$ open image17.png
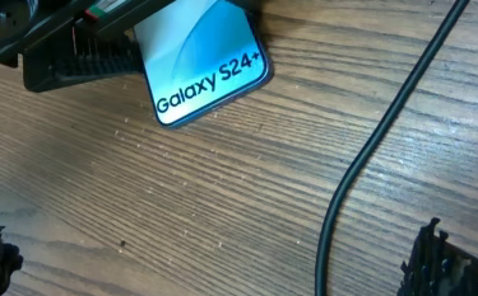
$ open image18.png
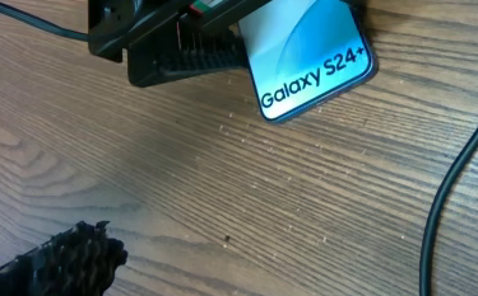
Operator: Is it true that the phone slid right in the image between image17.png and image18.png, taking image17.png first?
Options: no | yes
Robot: yes
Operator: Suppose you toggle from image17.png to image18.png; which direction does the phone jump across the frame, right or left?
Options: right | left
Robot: right
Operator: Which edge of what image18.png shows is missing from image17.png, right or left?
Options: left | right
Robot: left
